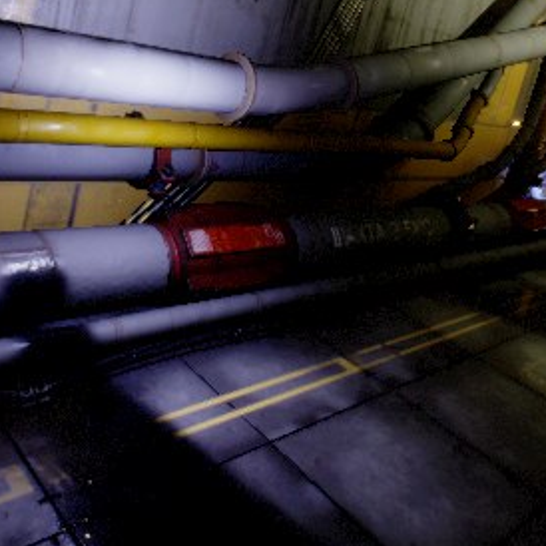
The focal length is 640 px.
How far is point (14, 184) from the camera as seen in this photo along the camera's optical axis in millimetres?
5952

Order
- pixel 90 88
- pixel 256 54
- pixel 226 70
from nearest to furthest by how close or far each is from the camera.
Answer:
pixel 90 88 < pixel 226 70 < pixel 256 54

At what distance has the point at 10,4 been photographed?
16.8ft

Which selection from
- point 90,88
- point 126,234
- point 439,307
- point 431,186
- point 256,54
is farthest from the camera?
point 431,186

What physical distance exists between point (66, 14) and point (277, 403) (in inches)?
148

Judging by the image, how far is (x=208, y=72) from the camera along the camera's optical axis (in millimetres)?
5275

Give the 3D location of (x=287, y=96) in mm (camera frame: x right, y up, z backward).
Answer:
(146, 1708, -5947)

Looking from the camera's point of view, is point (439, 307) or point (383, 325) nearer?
point (383, 325)

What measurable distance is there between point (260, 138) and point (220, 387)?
2317 mm

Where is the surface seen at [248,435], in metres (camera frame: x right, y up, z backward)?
(-0.15, -1.11, -5.00)

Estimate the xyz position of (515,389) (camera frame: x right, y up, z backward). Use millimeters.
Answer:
(2427, -1109, -6539)

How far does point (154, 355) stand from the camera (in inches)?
219

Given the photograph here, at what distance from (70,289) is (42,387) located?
0.84m

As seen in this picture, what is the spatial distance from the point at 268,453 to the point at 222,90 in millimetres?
2883

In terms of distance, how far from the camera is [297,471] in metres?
4.77

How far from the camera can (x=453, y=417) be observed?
5826 mm

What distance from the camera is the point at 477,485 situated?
5.07 metres

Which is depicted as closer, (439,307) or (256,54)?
(256,54)

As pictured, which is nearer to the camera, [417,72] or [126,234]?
[126,234]

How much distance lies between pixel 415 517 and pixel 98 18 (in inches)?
188

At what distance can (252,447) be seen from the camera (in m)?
4.89

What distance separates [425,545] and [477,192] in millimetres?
8825

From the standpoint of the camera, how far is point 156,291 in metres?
5.94
